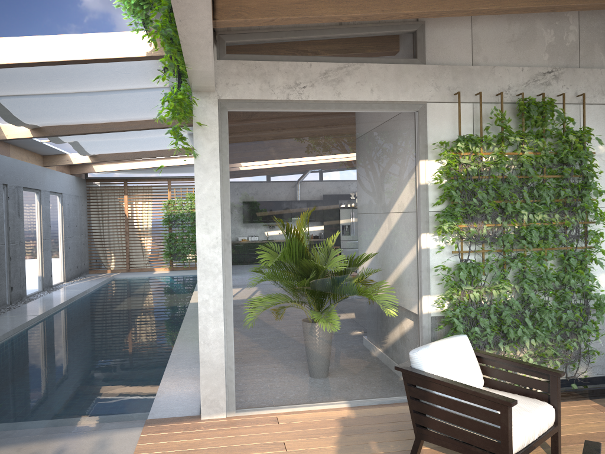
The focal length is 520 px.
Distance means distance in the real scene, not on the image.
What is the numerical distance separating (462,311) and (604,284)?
1.55m

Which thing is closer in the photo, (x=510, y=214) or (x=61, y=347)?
(x=510, y=214)

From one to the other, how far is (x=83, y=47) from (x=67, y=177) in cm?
1062

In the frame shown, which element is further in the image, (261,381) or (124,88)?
(124,88)

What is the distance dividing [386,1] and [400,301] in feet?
8.15

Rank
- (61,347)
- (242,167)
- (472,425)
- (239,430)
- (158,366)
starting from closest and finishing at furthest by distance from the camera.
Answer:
(472,425)
(239,430)
(242,167)
(158,366)
(61,347)

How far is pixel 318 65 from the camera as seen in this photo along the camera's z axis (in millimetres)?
4455

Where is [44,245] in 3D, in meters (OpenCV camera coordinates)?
(-6.34, 0.44, 12.84)

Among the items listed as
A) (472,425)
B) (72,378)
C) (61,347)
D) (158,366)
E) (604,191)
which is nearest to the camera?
(472,425)

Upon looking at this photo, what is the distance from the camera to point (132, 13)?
4171mm

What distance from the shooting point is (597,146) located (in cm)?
492

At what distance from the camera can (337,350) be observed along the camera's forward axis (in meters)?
4.58

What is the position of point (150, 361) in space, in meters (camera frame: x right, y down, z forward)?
(-1.89, 1.67, 6.51)

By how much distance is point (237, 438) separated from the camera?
13.0 ft

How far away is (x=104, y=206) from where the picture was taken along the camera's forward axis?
17.6 m

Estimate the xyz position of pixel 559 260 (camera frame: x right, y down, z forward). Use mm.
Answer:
(2333, 308, 4750)

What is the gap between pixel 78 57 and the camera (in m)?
5.38

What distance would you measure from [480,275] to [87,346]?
18.1 ft

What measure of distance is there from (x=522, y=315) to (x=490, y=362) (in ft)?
3.49

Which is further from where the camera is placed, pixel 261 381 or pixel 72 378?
pixel 72 378

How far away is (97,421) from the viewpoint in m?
4.59

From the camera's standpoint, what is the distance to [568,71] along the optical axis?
15.8ft

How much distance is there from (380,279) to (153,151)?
10399mm
